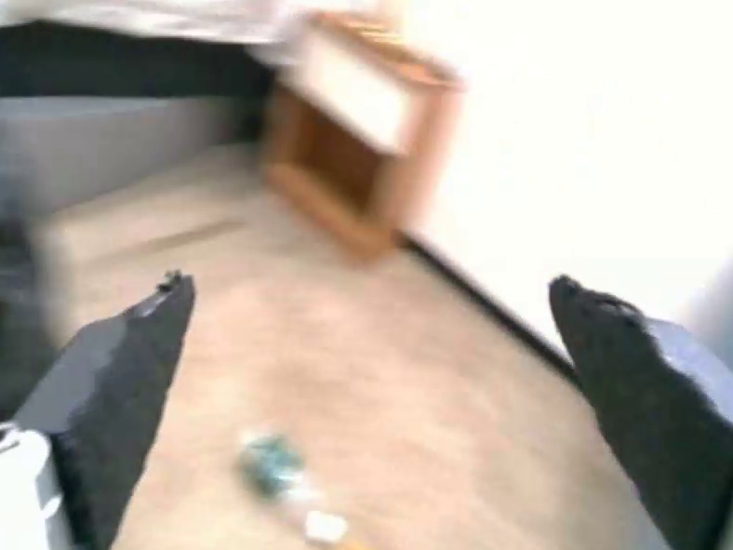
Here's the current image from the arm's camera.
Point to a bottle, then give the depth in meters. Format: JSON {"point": [274, 463], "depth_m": 0.68}
